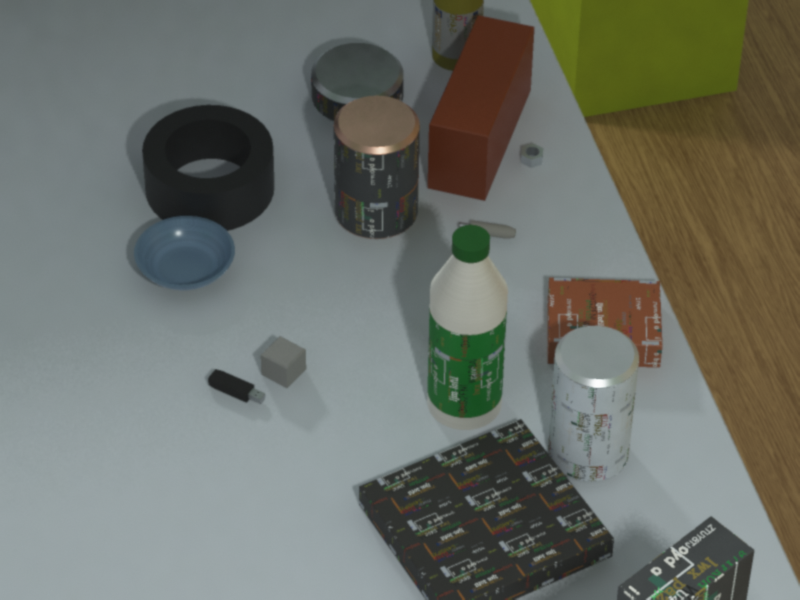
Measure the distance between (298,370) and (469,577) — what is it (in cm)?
26.9

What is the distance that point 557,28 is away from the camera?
12.117 ft

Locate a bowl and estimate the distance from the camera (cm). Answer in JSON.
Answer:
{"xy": [184, 252], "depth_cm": 239.3}

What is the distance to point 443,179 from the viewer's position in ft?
8.014

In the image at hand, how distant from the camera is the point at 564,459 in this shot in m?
2.208

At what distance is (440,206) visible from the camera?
2.442 m

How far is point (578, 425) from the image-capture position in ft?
7.120

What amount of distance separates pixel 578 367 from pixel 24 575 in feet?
1.520

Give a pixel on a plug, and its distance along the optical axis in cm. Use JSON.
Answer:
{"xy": [494, 229], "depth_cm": 240.8}

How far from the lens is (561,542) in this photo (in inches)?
84.47

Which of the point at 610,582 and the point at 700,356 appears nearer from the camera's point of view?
the point at 610,582

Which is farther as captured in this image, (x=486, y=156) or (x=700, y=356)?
(x=700, y=356)

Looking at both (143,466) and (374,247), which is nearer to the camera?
(143,466)

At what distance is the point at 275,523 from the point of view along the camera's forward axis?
2.187 meters

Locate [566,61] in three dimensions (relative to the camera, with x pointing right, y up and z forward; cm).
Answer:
(22.3, 32.0, 367.9)

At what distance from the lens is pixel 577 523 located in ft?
7.083

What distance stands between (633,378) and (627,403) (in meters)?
0.025

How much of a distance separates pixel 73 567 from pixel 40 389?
0.193 m

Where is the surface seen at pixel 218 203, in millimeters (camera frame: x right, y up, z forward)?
(-158, 84, 2391)
